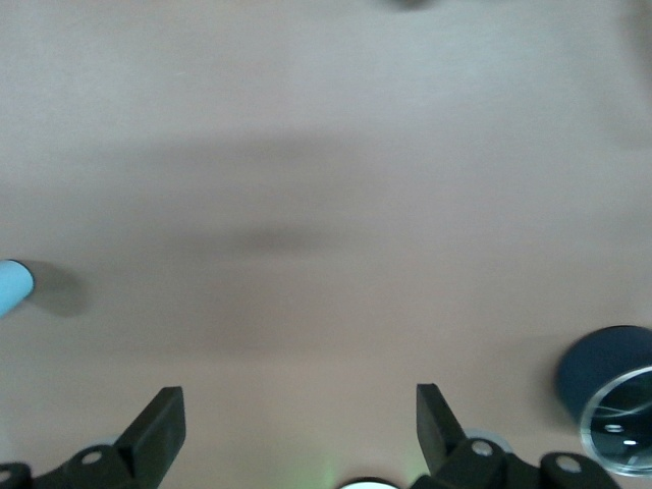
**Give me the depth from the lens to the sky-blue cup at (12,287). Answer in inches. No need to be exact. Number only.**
20

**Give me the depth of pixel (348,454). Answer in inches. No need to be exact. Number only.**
25

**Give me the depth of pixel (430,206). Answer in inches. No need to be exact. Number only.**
19

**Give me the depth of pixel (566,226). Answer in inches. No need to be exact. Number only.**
19

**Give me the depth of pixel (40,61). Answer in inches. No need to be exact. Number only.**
18

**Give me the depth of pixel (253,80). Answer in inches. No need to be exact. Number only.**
18

